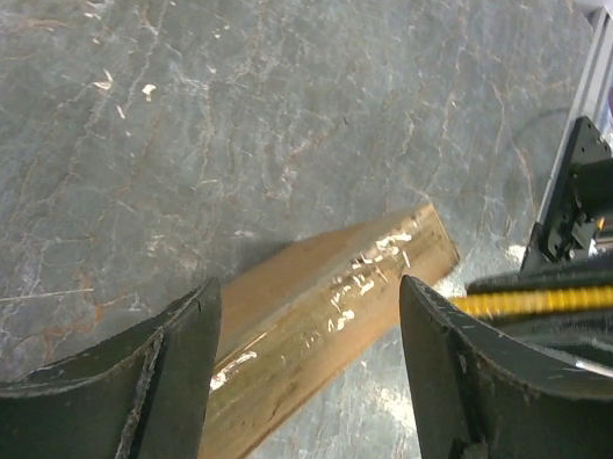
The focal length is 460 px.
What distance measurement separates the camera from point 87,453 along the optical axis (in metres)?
0.06

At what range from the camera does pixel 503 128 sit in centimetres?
45.8

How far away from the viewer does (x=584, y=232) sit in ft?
1.59

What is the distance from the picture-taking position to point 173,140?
0.916 ft

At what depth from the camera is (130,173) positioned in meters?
0.26

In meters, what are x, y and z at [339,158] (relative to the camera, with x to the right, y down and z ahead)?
(0.025, -0.054, 0.344)

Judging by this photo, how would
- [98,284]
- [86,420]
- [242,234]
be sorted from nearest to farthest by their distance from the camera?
[86,420]
[98,284]
[242,234]

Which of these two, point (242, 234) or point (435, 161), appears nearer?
point (242, 234)

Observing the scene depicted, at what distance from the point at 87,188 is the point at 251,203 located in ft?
0.32

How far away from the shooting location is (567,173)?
49.1 cm

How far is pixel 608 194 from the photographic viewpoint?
17.97 inches

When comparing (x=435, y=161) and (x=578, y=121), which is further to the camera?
(x=578, y=121)

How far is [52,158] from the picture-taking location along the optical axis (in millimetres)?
244

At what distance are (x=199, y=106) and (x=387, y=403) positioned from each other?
9.75 inches

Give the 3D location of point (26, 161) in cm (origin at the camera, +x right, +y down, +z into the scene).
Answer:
(-14.5, -3.5, 23.7)

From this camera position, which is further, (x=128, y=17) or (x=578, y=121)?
(x=578, y=121)

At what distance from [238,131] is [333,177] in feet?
0.26

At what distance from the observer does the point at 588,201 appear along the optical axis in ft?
1.56

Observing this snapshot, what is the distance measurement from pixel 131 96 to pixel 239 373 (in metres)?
0.20

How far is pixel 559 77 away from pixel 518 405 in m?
0.58

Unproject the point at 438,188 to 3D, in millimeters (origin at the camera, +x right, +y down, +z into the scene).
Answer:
(115, -36, 395)

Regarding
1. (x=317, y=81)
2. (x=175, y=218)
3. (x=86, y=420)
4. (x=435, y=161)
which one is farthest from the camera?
(x=435, y=161)

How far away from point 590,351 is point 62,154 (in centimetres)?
26.6
